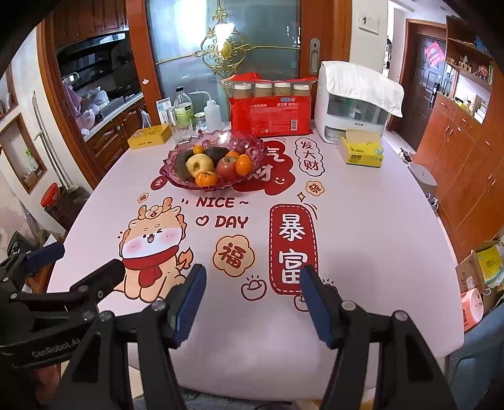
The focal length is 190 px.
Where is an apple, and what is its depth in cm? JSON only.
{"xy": [226, 168], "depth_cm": 44.1}
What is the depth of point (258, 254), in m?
0.362
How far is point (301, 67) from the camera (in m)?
0.557
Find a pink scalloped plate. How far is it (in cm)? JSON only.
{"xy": [242, 143], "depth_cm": 53.5}
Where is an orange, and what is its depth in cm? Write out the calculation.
Position in the image: (244, 162)
Endpoints: (243, 154), (244, 175)
Span in the image = √((244 − 243)² + (175 − 154)²) = 21 px
Real span ≈ 4.8 cm
Depth = focal length × real span / span in the image = 190 × 4.8 / 21 = 43.4 cm
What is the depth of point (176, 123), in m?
0.697
